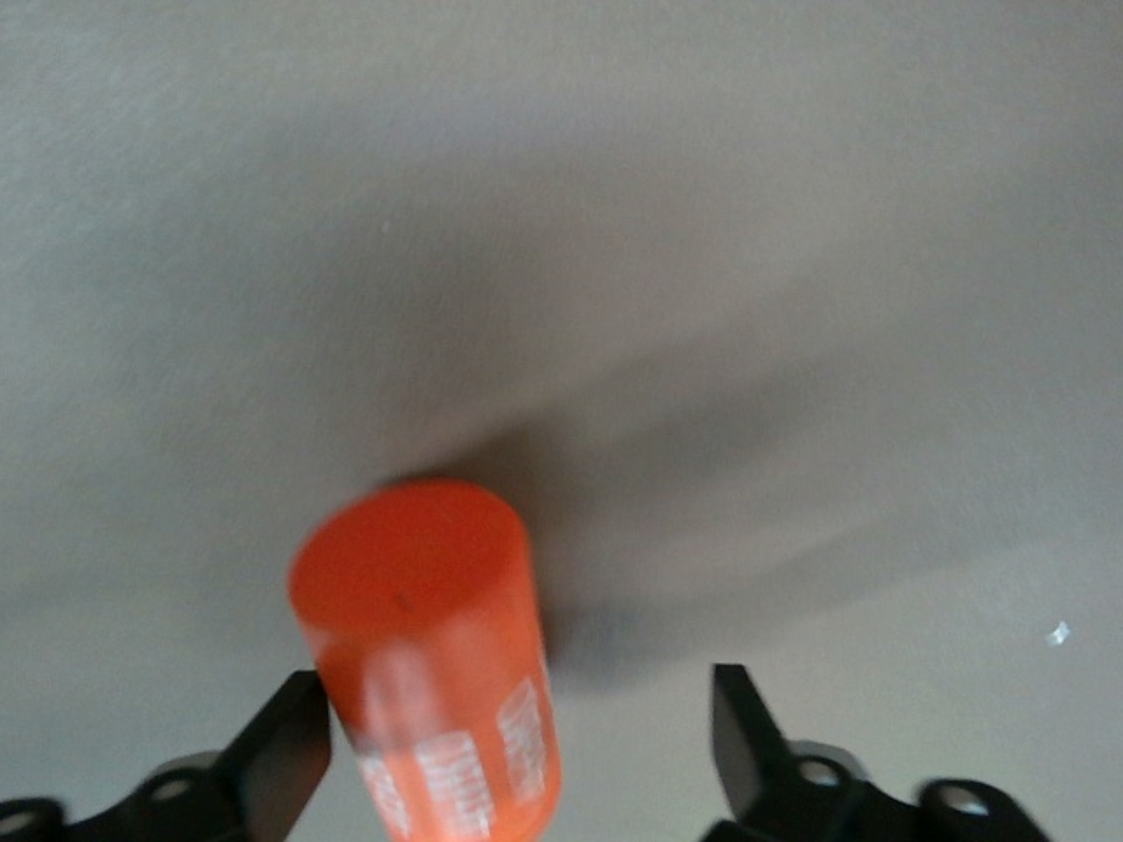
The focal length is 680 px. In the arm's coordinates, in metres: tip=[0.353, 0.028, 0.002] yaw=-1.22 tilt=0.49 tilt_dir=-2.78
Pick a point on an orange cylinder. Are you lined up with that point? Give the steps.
Orange cylinder: at (411, 588)
Where the gripper would land: (524, 685)
Gap right in the image ≈ -0.017 m
Gap up in the image ≈ 0.053 m
Image right, in the arm's axes = (cos(yaw), sin(yaw)) = (cos(-1.22), sin(-1.22)) = (0.344, -0.939)
Image up, in the arm's axes = (-sin(yaw), cos(yaw)) = (0.939, 0.344)
Move = gap right × image right + gap up × image up = -0.017 × (0.344, -0.939) + 0.053 × (0.939, 0.344) = (0.044, 0.034) m
Goal = tip + move = (0.353, 0.028) + (0.044, 0.034) = (0.397, 0.062) m
Length of the move = √(0.044² + 0.034²) = 0.056 m
Lined up (within 0.02 m)? 0.056 ≥ 0.02, so no
